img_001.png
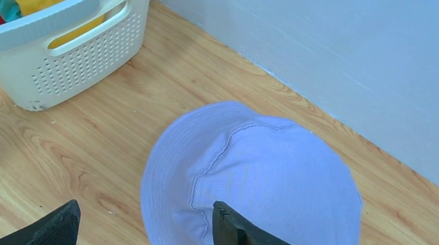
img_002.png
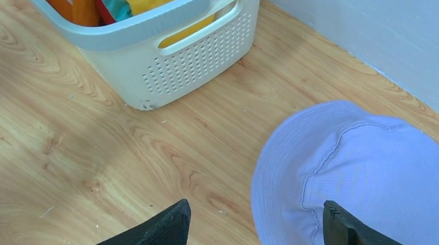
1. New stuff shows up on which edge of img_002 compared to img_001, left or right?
left
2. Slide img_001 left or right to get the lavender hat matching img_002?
right
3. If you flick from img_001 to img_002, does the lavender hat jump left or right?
right
